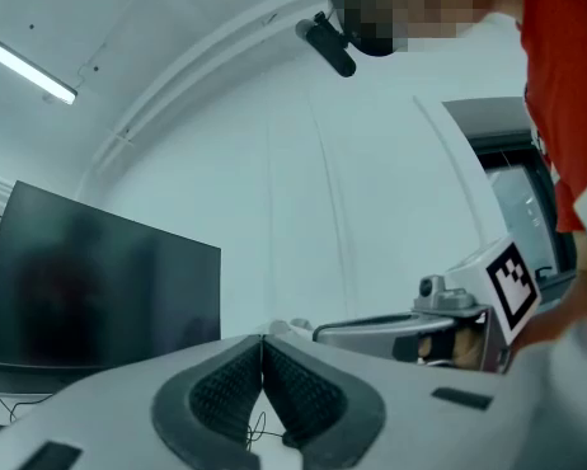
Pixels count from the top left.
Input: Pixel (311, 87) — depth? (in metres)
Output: 1.078 metres
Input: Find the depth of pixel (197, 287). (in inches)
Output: 20.9 inches
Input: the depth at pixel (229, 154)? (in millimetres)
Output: 1174 millimetres
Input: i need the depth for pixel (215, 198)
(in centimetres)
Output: 109.8 centimetres
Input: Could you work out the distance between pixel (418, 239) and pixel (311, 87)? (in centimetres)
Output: 109.9 centimetres
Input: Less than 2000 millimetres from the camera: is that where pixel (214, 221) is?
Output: Yep
